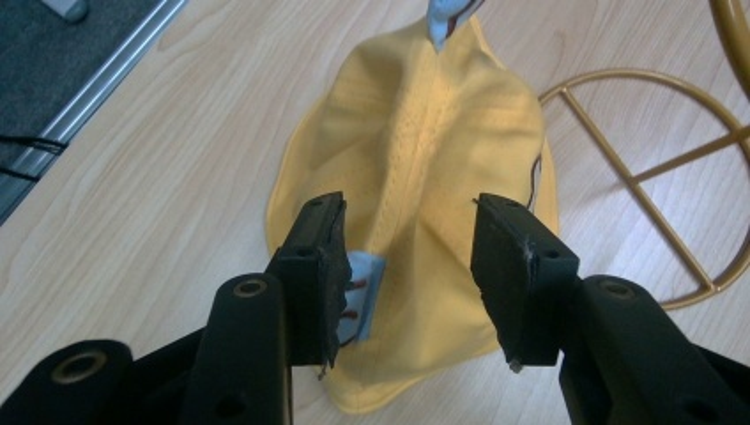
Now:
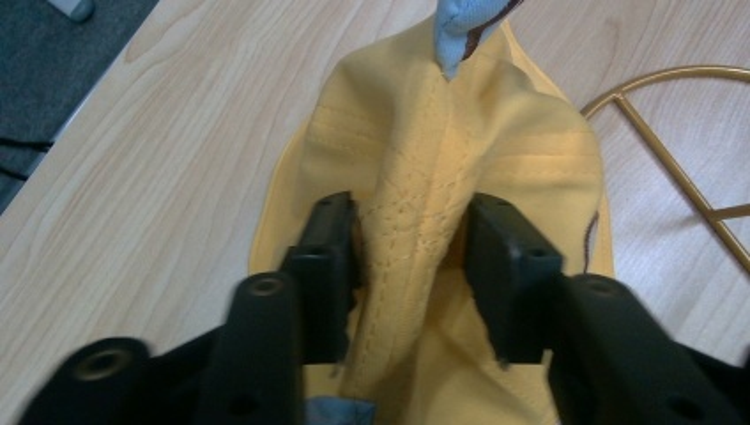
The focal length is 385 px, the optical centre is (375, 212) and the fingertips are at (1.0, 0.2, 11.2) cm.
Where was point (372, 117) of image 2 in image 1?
[380, 84]
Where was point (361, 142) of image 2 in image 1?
[371, 103]
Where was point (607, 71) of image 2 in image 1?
[555, 71]
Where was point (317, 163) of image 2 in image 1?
[335, 121]
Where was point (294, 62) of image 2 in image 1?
[305, 55]
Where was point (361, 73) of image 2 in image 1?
[374, 50]
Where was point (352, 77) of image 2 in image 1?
[366, 55]
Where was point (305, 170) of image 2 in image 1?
[324, 129]
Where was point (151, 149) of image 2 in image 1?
[180, 123]
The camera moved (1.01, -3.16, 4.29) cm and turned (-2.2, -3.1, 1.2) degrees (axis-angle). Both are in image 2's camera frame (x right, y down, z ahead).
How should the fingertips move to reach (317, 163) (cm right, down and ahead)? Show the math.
Match in image 1: (335, 121)
Lens distortion: small
With the camera's turn undone = (335, 121) rotated by (2.2, 3.1, -1.2) degrees = (354, 106)
Parallax in y = 106 − 163 = -57 px
Pixels from centre = 106 − 212 = -106 px
Depth = (focal length × move down − pixels from centre × move ahead) / parallax = (385 × (-3.16) − (-106) × 4.29) / (-57) = (-1216.6 − (-454.74)) / (-57) = -761.86 / (-57) = 13.4 cm
Right of the camera = (x − centre x) × depth / focal length = (317 − 375) × 13.4 / 385 = -2.0 cm
Down from the camera = (y − centre y) × depth / focal length = (163 − 212) × 13.4 / 385 = -1.7 cm
From the fingertips = (right, down, depth) − fingertips = (-2.0, -1.7, 13.4) − (1.0, 0.2, 11.2) = (-3.0, -1.9, 2.2) cm
Between the fingers? no
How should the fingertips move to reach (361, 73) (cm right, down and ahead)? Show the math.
Match in image 1: (374, 50)
Lens distortion: small
With the camera's turn undone = (374, 50) rotated by (2.2, 3.1, -1.2) degrees = (391, 32)
Parallax in y = 32 − 73 = -41 px
Pixels from centre = 32 − 212 = -180 px
Depth = (focal length × move down − pixels from centre × move ahead) / parallax = (385 × (-3.16) − (-180) × 4.29) / (-41) = (-1216.6 − (-772.2)) / (-41) = -444.4 / (-41) = 10.8 cm
Right of the camera = (x − centre x) × depth / focal length = (361 − 375) × 10.8 / 385 = -0.4 cm
Down from the camera = (y − centre y) × depth / focal length = (73 − 212) × 10.8 / 385 = -3.9 cm
From the fingertips = (right, down, depth) − fingertips = (-0.4, -3.9, 10.8) − (1.0, 0.2, 11.2) = (-1.4, -4.1, -0.4) cm
Between the fingers? no
